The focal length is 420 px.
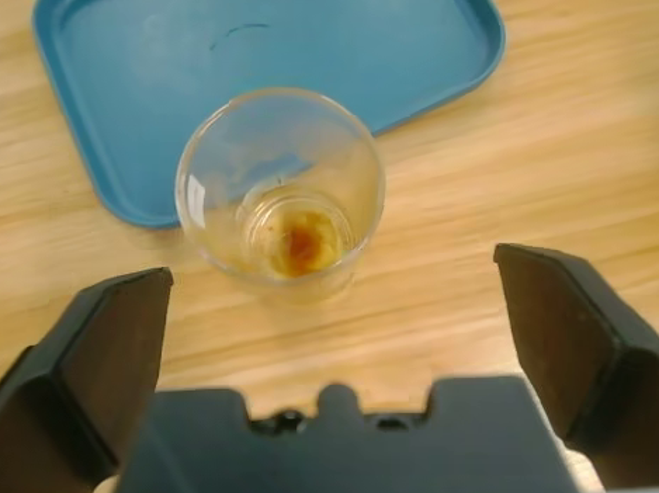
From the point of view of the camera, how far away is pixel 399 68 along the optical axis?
0.824ft

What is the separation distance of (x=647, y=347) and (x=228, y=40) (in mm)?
259

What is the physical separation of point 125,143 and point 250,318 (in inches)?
4.82

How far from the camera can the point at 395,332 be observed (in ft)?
0.706

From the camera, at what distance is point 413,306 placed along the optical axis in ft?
0.717

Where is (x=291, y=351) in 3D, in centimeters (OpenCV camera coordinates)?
(-2.0, 5.5, 21.4)

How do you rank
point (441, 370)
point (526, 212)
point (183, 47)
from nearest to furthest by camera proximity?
point (441, 370), point (526, 212), point (183, 47)

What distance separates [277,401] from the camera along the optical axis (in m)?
0.207

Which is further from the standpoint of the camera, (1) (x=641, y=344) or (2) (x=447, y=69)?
(2) (x=447, y=69)

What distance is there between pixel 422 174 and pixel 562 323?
0.530 ft

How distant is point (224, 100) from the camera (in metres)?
0.249

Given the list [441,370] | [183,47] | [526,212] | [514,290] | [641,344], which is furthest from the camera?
[183,47]

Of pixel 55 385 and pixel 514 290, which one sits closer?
pixel 55 385

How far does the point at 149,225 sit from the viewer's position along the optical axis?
0.223 m

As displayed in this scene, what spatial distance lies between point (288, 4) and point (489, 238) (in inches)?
7.02

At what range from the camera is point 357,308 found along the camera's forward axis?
21.9cm

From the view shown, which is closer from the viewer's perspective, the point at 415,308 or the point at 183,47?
the point at 415,308

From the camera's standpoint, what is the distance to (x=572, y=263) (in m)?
0.091

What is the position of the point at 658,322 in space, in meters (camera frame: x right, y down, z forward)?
(0.172, 0.039, 0.214)

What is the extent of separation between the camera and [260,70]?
25.3 centimetres

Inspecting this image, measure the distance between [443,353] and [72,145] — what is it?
9.30 inches

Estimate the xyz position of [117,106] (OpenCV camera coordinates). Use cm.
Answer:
(-12.1, -7.9, 25.0)

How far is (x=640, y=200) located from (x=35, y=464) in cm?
28.1
